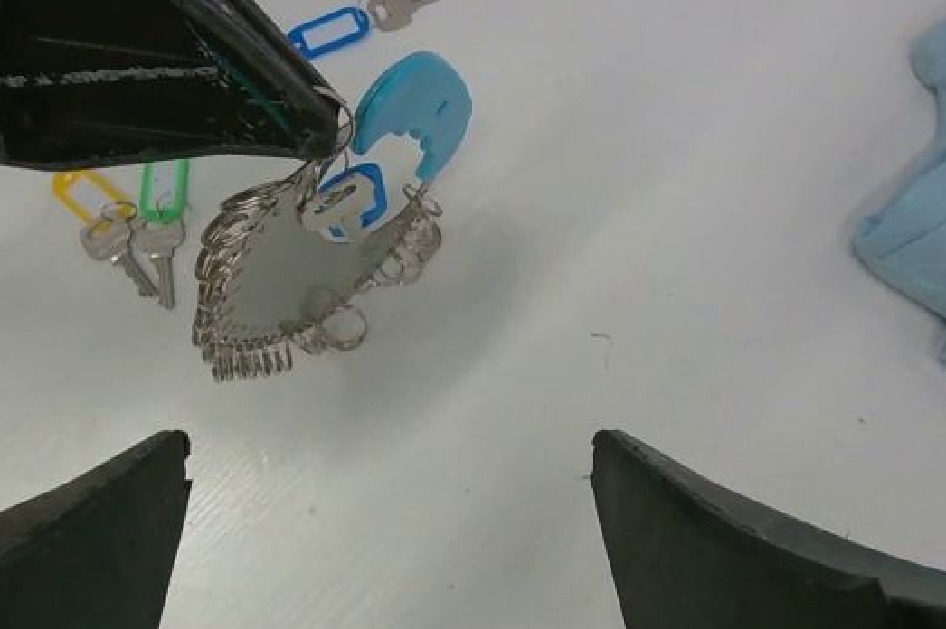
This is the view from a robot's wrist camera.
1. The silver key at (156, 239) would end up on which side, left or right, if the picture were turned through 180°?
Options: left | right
right
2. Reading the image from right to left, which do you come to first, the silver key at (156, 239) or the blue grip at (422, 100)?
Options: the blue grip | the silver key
the blue grip
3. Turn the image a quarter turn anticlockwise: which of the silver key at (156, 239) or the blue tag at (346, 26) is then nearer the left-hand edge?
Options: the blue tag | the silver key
the blue tag
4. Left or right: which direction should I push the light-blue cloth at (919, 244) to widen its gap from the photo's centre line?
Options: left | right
right
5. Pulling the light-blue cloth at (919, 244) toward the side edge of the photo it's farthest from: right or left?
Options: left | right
left
